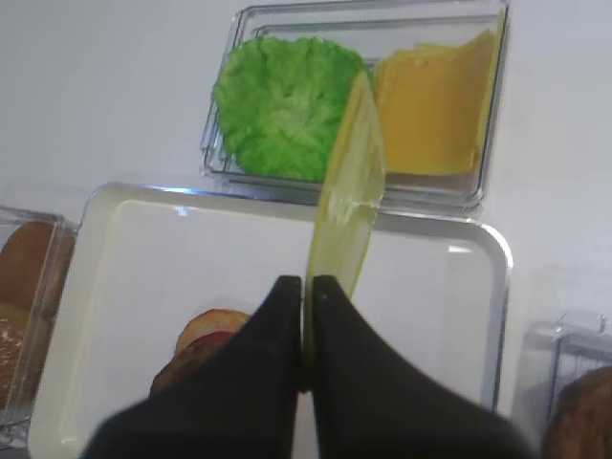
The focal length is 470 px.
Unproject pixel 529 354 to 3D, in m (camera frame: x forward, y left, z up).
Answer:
(0.290, -0.136, -0.086)

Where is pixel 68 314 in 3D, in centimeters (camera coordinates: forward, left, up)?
(42.2, 21.5, -8.9)

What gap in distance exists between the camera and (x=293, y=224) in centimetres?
37.5

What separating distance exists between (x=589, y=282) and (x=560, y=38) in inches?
6.69

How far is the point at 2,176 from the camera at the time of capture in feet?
1.752

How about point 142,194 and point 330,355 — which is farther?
point 142,194

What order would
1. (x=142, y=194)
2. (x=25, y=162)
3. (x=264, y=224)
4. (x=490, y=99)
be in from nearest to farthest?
(x=490, y=99) → (x=264, y=224) → (x=142, y=194) → (x=25, y=162)

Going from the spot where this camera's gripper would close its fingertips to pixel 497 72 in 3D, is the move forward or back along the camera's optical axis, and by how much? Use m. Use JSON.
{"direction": "forward", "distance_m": 0.144}

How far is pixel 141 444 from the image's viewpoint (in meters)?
0.049

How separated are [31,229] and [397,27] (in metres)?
0.388

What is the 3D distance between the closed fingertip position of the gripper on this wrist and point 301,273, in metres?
0.240

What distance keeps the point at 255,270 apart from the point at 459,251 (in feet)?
0.521

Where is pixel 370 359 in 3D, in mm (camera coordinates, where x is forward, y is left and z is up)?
(77, -10, -24)

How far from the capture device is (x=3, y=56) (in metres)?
0.588

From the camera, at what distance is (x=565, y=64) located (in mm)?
324

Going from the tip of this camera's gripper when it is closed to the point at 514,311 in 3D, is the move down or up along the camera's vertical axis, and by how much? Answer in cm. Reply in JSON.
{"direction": "down", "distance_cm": 3.6}

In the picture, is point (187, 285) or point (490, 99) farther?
point (187, 285)

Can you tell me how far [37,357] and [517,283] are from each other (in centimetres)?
39.3

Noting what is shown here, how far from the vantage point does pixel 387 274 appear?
33.5 centimetres

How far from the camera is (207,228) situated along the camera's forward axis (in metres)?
0.408

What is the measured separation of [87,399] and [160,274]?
0.414 ft

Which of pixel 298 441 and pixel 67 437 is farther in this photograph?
pixel 67 437

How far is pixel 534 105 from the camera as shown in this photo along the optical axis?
32.5 centimetres

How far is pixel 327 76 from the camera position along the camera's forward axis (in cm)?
34.8

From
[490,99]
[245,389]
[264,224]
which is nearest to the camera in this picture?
[245,389]

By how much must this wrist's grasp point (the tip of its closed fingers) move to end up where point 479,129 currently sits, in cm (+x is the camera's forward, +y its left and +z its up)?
(14.1, -9.7, 7.3)

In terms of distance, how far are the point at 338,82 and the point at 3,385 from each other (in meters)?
0.376
